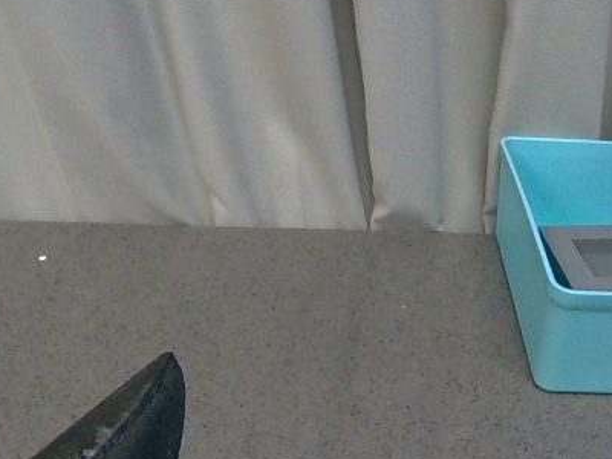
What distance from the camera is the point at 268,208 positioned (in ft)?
2.118

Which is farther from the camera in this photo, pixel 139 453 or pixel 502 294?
pixel 502 294

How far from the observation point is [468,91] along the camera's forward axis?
565mm

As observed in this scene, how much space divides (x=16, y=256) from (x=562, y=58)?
1.770 ft

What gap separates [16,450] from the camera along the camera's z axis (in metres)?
0.417

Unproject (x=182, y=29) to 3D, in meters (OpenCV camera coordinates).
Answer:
(-0.105, -0.173, 0.552)

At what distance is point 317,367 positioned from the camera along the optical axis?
1.537ft

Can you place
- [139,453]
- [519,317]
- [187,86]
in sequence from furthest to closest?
[187,86] → [519,317] → [139,453]

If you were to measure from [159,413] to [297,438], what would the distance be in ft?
1.121

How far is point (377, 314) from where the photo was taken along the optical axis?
520 mm

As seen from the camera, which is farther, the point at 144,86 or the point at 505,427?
the point at 144,86

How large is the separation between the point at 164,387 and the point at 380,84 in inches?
18.35

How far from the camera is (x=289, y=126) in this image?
596 millimetres

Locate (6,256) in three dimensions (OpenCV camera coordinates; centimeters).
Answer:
(-28.5, 2.6, 61.8)

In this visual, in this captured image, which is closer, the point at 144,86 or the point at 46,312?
the point at 46,312

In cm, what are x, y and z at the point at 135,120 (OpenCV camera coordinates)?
(-15.8, -10.2, 59.7)

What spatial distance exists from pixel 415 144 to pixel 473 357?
205 mm

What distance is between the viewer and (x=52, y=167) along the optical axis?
0.640m

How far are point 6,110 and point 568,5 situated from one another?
1.696ft

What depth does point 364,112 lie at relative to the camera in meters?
0.570

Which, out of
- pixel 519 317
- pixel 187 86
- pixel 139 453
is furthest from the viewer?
pixel 187 86

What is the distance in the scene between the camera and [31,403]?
452 millimetres

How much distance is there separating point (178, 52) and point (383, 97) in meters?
0.187
